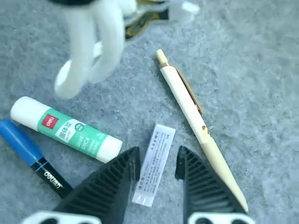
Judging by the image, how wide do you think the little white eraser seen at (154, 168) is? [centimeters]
1.6cm
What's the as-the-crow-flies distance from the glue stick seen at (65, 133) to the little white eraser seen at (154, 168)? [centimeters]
6.9cm
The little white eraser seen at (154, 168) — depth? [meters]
0.154m
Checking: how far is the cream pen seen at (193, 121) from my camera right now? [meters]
0.158m
